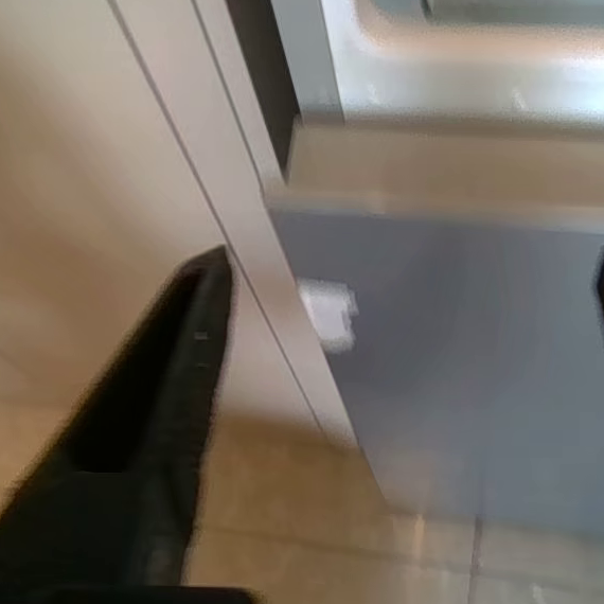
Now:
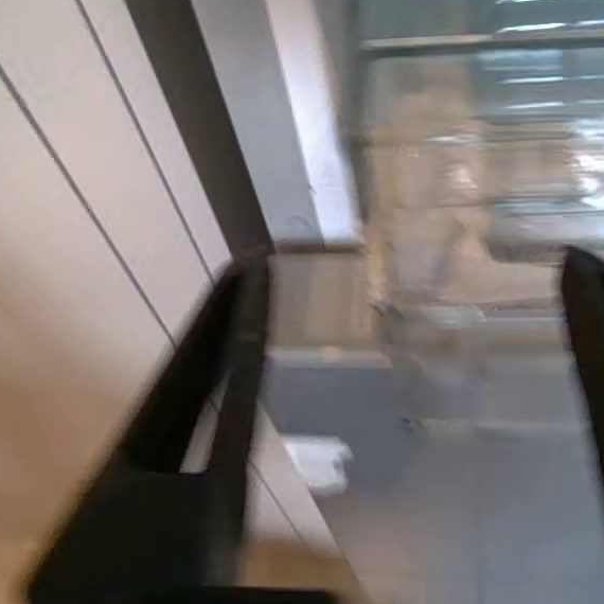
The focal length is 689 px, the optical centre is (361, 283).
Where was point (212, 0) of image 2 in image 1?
out of view
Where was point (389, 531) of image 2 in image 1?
[394, 397]
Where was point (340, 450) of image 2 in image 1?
[348, 302]
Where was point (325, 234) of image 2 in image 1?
[347, 103]
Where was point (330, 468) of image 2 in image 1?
[339, 321]
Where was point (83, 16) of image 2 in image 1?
out of view
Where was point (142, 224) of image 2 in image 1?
[190, 90]
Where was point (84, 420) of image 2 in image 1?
[132, 285]
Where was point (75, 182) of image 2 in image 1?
[135, 47]
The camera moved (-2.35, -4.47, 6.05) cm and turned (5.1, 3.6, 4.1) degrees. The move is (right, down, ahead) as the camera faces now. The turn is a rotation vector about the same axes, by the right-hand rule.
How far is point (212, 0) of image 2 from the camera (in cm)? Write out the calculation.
Match in image 1: out of view, so can't triangulate
Depth ≈ 26.1 cm
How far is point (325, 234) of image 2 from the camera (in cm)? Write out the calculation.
Match in image 1: (347, 103)
Lens distortion: small
With the camera's turn undone = (347, 103) rotated by (-5.1, -3.6, -4.1) degrees = (294, 170)
Shift in y = 170 - 234 = -64 px
Pixels from centre = 170 - 283 = -113 px
Depth = (focal length * move down - pixels from centre * move ahead) / shift = (689 * (-4.47) - (-113) * 6.05) / (-64) = (-3079.83 - (-683.65)) / (-64) = -2396.18 / (-64) = 37.4 cm
